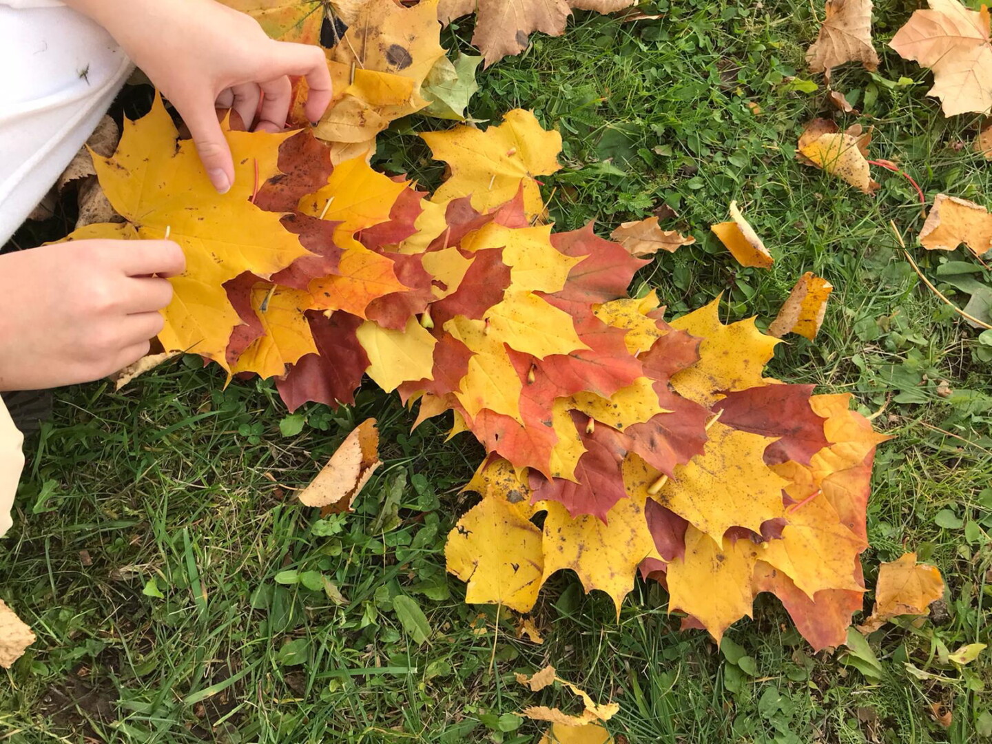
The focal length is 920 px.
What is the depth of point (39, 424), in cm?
64.6
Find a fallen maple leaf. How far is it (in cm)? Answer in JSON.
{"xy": [496, 162], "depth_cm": 68.2}
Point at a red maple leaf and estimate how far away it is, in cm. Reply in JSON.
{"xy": [326, 364], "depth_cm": 63.1}
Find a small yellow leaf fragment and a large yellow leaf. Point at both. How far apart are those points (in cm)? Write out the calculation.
Small yellow leaf fragment: pixel (345, 470), depth ~ 66.5 cm
Large yellow leaf: pixel (198, 221), depth ~ 57.3 cm
Offset in the image plane ~ 18.2 cm
Depth offset = 66.5 - 57.3 = 9.2 cm
Distance = sqrt(offset in the image plane**2 + depth offset**2) = sqrt(18.2**2 + 9.2**2) = 20.4 cm
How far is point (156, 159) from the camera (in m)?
0.58
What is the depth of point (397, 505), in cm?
67.7
